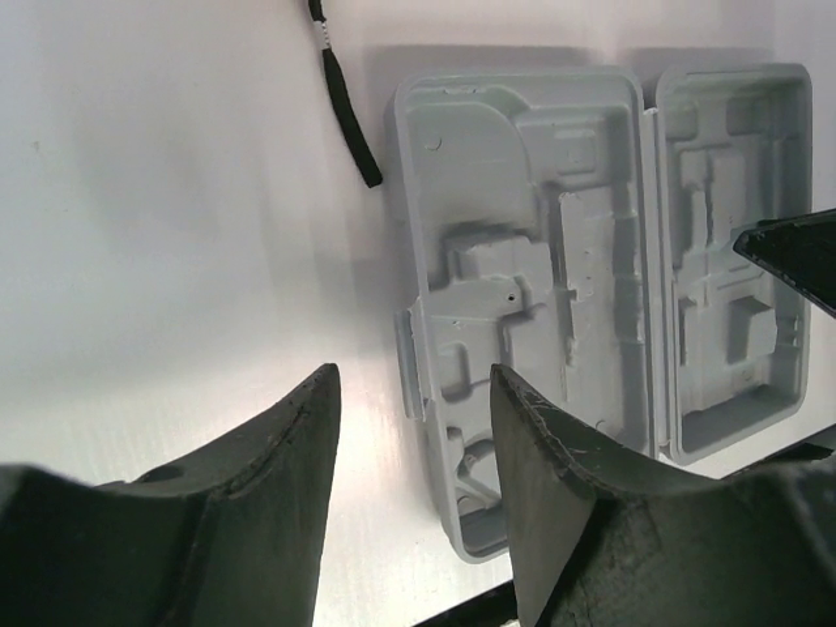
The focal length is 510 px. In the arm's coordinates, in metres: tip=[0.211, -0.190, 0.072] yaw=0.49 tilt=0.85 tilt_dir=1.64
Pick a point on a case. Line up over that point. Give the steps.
Case: pixel (523, 260)
Going straight down, the gripper lands at: (349, 343)
Error right in the picture: about 0.079 m
Error up in the picture: about 0.033 m
Picture right, in the arm's axes = (cos(yaw), sin(yaw)) = (cos(0.49), sin(0.49)) = (0.882, 0.471)
Picture up, in the arm's axes = (-sin(yaw), cos(yaw)) = (-0.471, 0.882)
Move = error right * picture right + error up * picture up = 0.079 * (0.882, 0.471) + 0.033 * (-0.471, 0.882) = (0.054, 0.066) m
Target = tip + move = (0.211, -0.190) + (0.054, 0.066) = (0.265, -0.124) m
Length of the move = sqrt(0.054^2 + 0.066^2) = 0.085 m
Lined up before the move (within 0.02 m)? 0.085 >= 0.02, so no
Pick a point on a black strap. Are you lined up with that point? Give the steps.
Black strap: pixel (344, 105)
Going straight down, the gripper lands at: (349, 343)
Error right in the picture: about -0.002 m
Error up in the picture: about 0.093 m
Picture right, in the arm's axes = (cos(yaw), sin(yaw)) = (cos(0.49), sin(0.49)) = (0.882, 0.471)
Picture up, in the arm's axes = (-sin(yaw), cos(yaw)) = (-0.471, 0.882)
Move = error right * picture right + error up * picture up = -0.002 * (0.882, 0.471) + 0.093 * (-0.471, 0.882) = (-0.046, 0.081) m
Target = tip + move = (0.211, -0.190) + (-0.046, 0.081) = (0.165, -0.109) m
Length of the move = sqrt((-0.046)^2 + 0.081^2) = 0.093 m
Lined up (within 0.02 m)? 0.093 >= 0.02, so no
